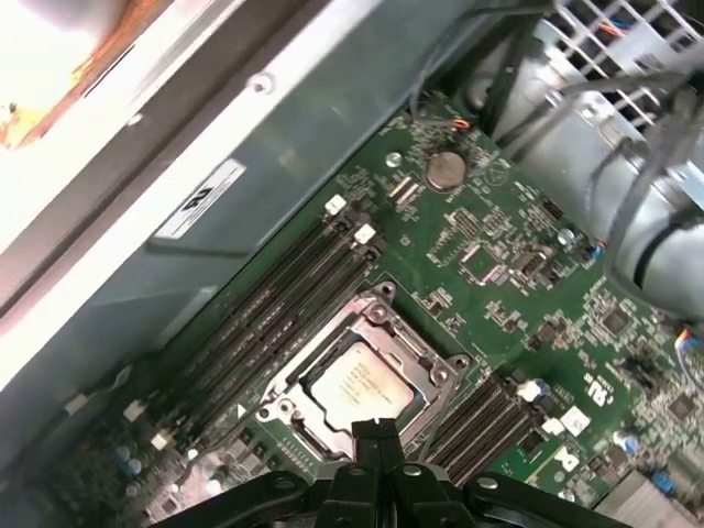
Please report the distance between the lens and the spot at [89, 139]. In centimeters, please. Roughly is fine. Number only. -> 26
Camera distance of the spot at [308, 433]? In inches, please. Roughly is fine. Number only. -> 9
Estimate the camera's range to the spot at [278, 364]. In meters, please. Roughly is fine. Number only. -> 0.24
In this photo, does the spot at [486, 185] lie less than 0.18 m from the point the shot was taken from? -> No
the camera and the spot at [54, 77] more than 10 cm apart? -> Yes
